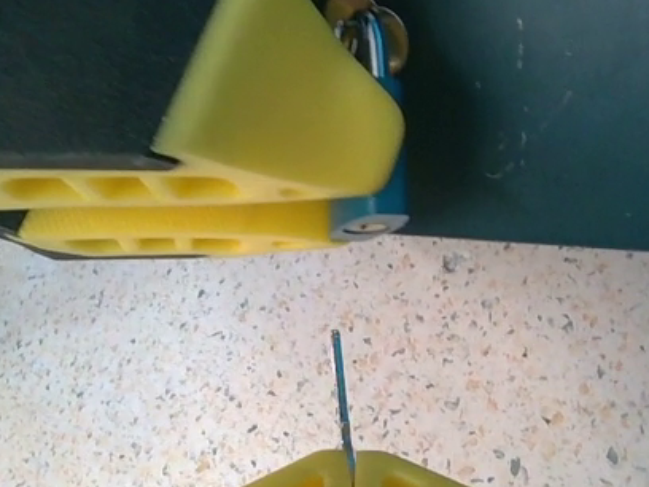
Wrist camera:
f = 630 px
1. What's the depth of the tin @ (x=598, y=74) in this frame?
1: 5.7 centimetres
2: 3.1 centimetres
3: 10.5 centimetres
3
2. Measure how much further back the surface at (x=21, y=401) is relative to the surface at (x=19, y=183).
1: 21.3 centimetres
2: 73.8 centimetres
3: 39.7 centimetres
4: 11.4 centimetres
1
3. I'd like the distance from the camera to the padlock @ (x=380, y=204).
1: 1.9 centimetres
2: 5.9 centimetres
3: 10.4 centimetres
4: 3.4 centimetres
3
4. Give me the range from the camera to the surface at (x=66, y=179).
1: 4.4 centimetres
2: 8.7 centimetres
2
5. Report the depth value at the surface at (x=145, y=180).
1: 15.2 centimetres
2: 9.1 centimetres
2
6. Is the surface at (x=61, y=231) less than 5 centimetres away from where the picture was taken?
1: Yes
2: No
2
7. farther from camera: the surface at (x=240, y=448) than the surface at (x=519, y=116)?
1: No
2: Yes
2
